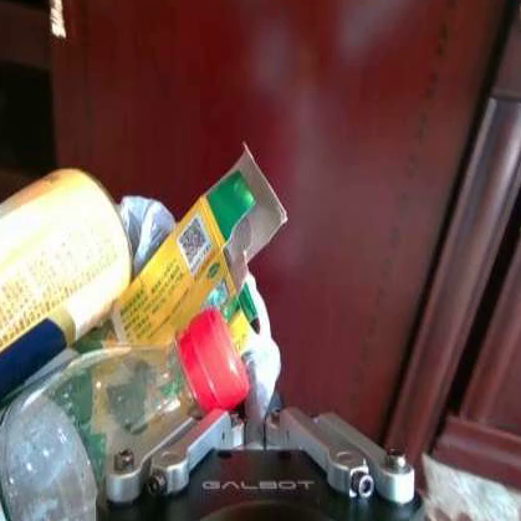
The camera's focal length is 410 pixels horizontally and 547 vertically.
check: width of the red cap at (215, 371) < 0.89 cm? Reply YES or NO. NO
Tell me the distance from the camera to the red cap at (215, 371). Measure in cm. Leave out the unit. 16
